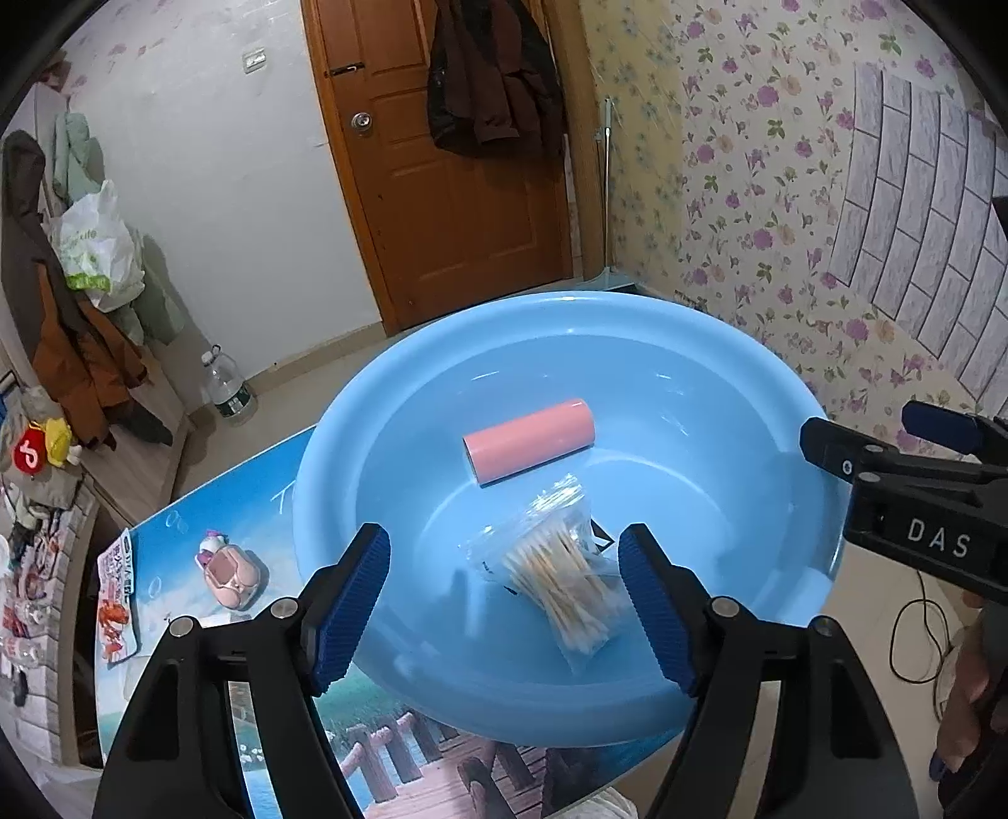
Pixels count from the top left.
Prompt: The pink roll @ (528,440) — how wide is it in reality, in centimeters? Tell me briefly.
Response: Side to side, the width of the pink roll @ (528,440) is about 3.5 centimeters.

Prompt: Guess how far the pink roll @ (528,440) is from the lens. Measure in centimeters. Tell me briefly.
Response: The pink roll @ (528,440) is at a depth of 24.8 centimeters.

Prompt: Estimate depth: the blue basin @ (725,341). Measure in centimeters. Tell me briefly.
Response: The estimated depth of the blue basin @ (725,341) from the camera is 20.0 centimeters.

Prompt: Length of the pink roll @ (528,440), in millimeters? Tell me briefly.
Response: The longest side of the pink roll @ (528,440) is approximately 87 millimeters.

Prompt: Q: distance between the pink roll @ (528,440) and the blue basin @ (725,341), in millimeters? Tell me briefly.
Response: The distance of the pink roll @ (528,440) from the blue basin @ (725,341) is about 140 millimeters.

